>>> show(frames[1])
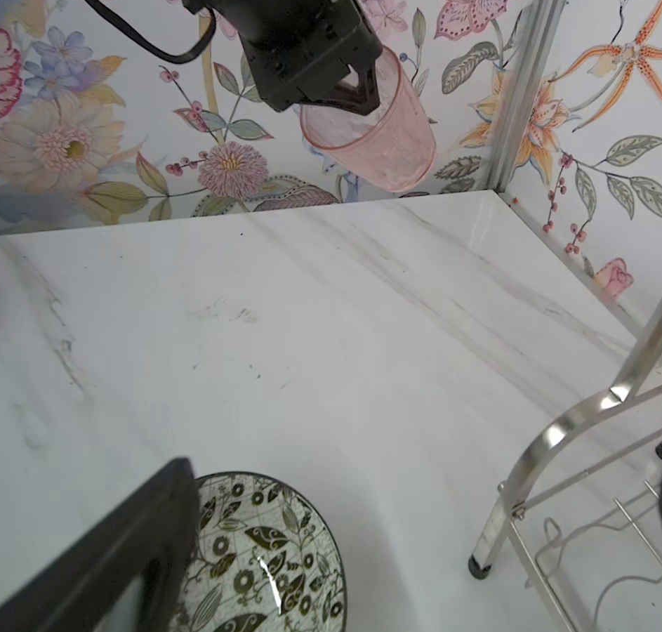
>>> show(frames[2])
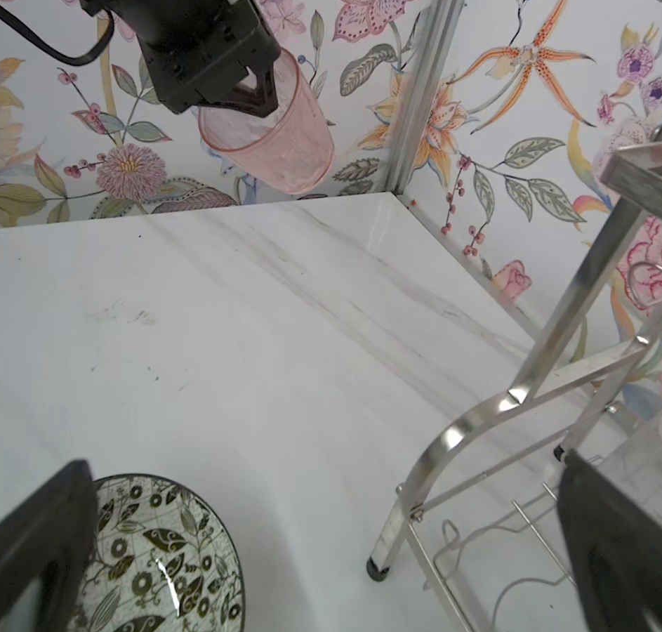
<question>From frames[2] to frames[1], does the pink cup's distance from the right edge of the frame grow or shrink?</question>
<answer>shrink</answer>
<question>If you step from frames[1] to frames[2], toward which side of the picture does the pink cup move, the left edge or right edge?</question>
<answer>left edge</answer>
